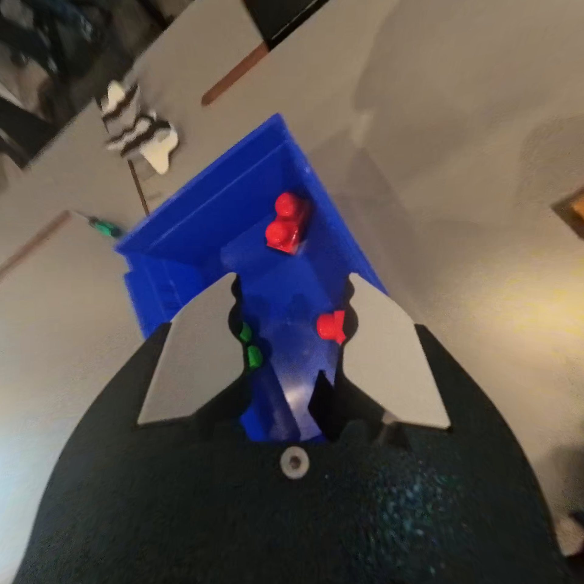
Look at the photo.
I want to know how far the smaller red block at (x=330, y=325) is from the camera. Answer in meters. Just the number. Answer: 0.247
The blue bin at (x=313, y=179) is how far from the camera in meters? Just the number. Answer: 0.187
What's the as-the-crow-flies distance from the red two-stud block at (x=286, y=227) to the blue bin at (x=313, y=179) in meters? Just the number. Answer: 0.084
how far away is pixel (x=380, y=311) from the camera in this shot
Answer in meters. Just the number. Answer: 0.097
